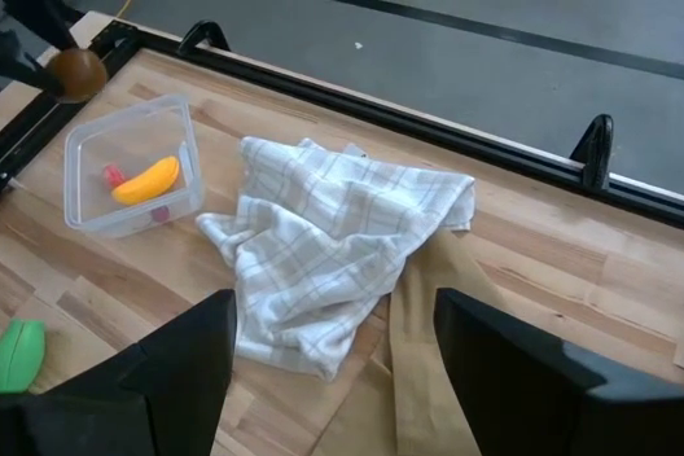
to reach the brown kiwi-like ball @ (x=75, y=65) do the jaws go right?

no

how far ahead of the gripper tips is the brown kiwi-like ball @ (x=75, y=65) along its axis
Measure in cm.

That'd be 36.2 centimeters.

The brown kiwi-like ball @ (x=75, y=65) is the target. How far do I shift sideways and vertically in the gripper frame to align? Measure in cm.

It's 24.2 centimeters to the left and 6.7 centimeters up.

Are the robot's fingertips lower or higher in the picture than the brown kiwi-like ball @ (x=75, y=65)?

In the picture, the robot's fingertips appear lower than the brown kiwi-like ball @ (x=75, y=65).

